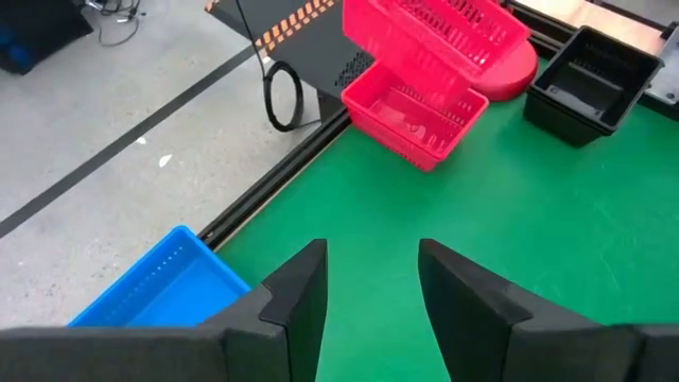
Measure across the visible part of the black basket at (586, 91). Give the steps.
Physical size ≈ 15.4 cm
Edge pixels: (554, 134), (620, 42)
Size in the image = √((620 - 554)² + (134 - 42)²) = 113 px
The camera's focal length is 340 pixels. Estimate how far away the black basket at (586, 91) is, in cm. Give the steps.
Distance from the camera = focal length × physical size / size in the image = 340 × 15.4 / 113 = 46.3 cm
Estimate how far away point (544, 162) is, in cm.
45.1
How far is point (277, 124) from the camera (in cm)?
137.6
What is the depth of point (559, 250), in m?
0.397
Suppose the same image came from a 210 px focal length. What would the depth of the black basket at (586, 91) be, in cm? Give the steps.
Distance from the camera = focal length × physical size / size in the image = 210 × 15.4 / 113 = 28.6 cm
